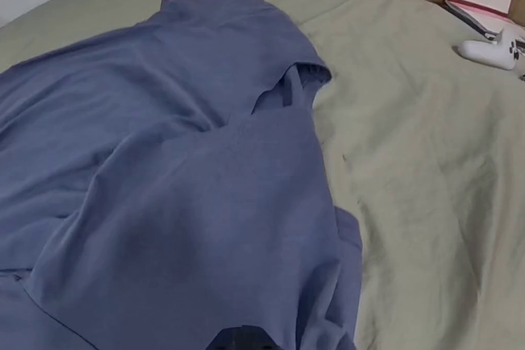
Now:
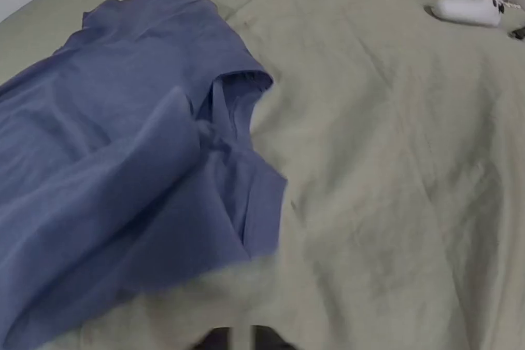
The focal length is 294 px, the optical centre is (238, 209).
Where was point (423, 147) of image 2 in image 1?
[438, 138]
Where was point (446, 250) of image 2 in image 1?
[453, 205]
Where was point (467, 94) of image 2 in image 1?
[476, 111]
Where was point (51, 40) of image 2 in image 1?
[127, 16]
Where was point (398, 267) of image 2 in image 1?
[418, 209]
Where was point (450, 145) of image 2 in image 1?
[459, 141]
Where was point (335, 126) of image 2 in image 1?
[376, 114]
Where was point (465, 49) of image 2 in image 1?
[479, 81]
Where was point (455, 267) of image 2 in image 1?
[460, 218]
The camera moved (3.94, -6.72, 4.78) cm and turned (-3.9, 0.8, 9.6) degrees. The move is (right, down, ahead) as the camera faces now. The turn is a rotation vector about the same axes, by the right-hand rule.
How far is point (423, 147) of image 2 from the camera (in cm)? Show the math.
Same point in image 1: (438, 138)
Lens distortion: too large to triangulate
Estimated depth ≈ 17.3 cm
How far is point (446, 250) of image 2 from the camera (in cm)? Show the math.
Same point in image 1: (453, 205)
Lens distortion: too large to triangulate
Estimated depth ≈ 14.2 cm
